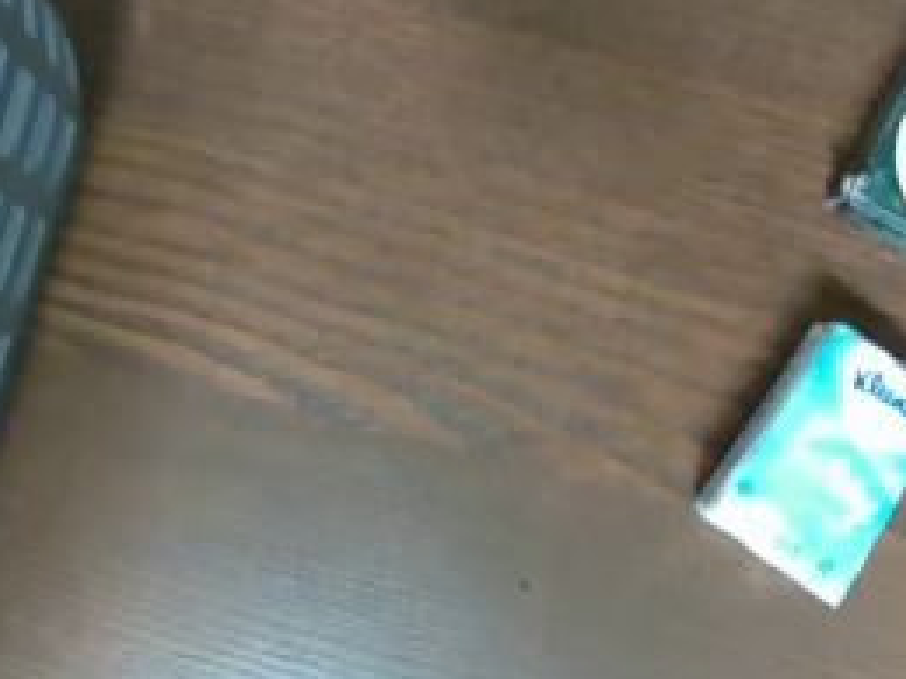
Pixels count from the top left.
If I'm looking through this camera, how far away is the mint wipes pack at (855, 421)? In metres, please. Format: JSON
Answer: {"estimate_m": 0.348}
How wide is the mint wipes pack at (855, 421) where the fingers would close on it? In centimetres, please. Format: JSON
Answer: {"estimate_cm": 4.9}
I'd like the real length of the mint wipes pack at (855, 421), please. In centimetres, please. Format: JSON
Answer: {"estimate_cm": 7.3}
